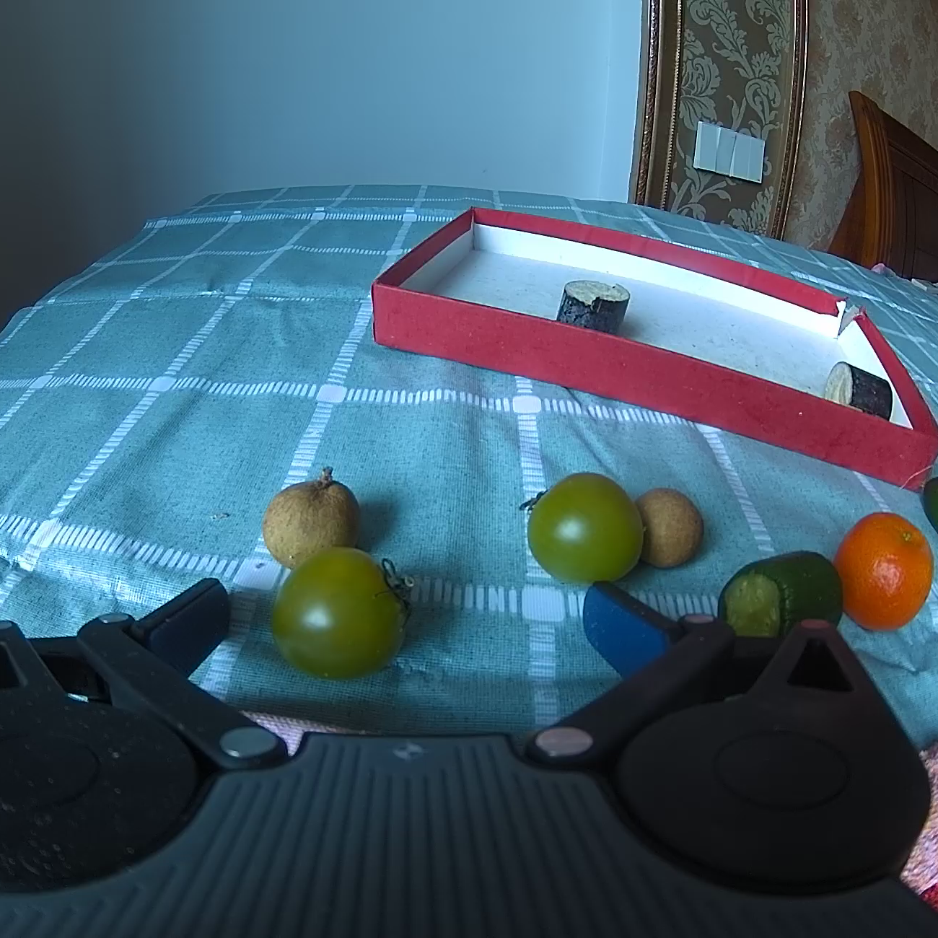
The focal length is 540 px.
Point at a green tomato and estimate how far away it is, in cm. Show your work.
Pixel: (336, 620)
Endpoints: (301, 563), (371, 673)
Size in pixels = √((371 - 301)² + (673 - 563)²) = 130 px
Physical size ≈ 3.2 cm
Distance from the camera = focal length · physical size / size in pixels = 540 · 3.2 / 130 = 13.3 cm
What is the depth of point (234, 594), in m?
0.157
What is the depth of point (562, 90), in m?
0.717
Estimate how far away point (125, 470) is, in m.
0.200
